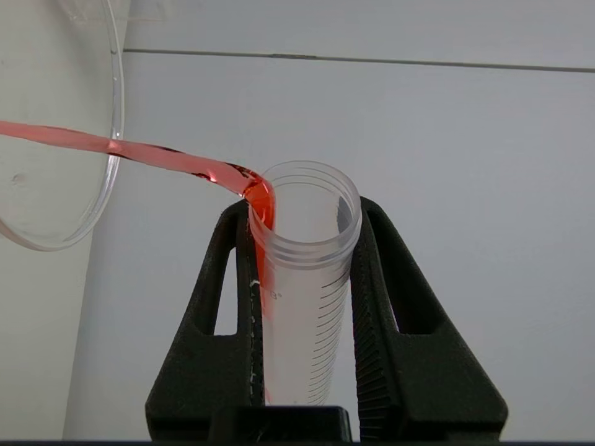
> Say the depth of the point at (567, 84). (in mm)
Roughly 422 mm from the viewpoint.
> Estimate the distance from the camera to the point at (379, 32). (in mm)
428 mm, roughly.
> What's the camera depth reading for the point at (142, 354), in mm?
337 mm, roughly.
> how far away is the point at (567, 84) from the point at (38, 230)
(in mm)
Around 491 mm, point to point.
